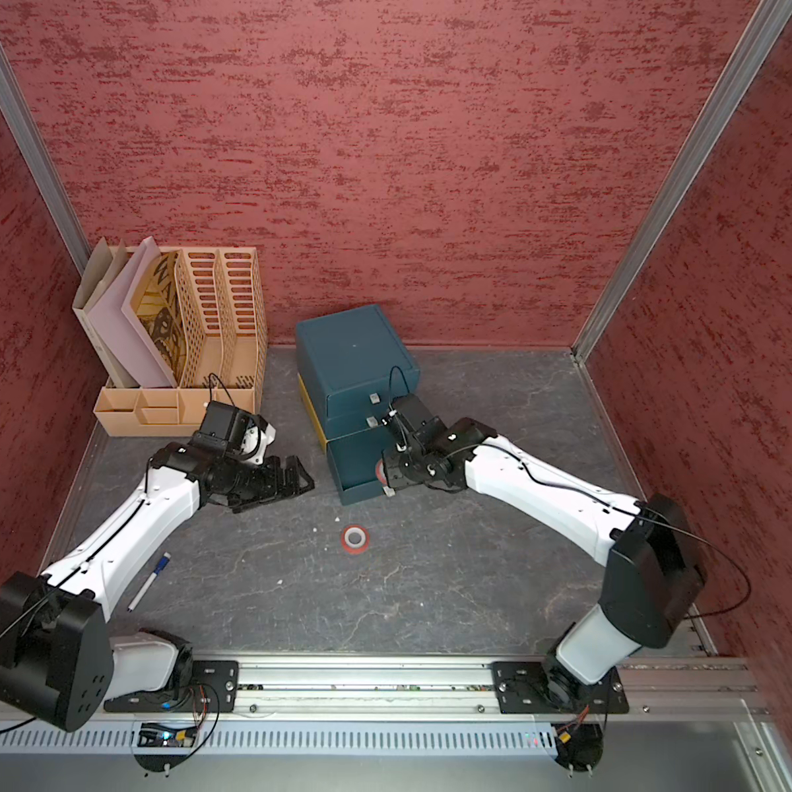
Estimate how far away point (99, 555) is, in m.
0.46
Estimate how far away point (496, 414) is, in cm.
111.2
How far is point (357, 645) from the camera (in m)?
0.80
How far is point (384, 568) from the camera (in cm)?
88.0
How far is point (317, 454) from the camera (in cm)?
103.3
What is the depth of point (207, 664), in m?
0.77
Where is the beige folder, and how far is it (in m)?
(115, 377), 1.010 m
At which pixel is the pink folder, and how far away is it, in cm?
(134, 365), 100.7 cm
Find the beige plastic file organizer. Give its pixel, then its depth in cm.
(214, 356), 119.5 cm
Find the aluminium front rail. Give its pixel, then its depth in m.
(275, 688), 0.765 m
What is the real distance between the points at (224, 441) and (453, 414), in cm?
63.6
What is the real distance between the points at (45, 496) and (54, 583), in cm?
60.0
